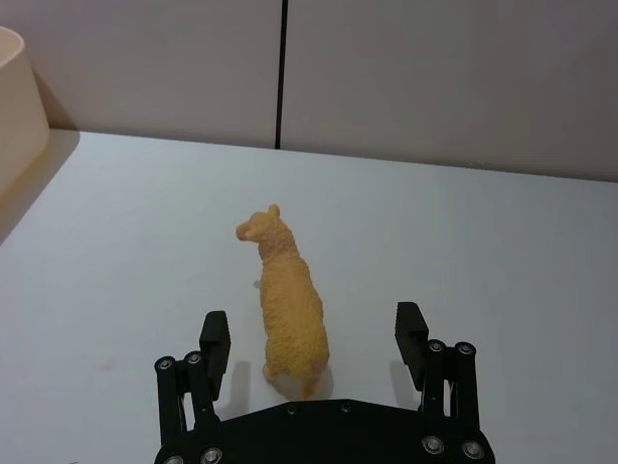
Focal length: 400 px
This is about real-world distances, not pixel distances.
From the point at column 571, row 459 to the point at column 501, row 222 it is 170 millimeters.
The camera sees the point at column 100, row 190 at a depth of 291 millimeters.
Seen from the camera, of the point at column 501, row 222 and the point at column 216, row 321 the further one is the point at column 501, row 222.
Of the point at column 571, row 459 and the point at column 376, row 430, the one with the larger depth is the point at column 571, row 459.
The z-distance from the camera to the point at column 550, row 82 is 299 millimeters.
distance from the point at column 100, row 190 to the point at column 216, row 321 is roughly 184 millimeters
The distance from the camera to the point at column 581, row 252 is 290 millimeters.
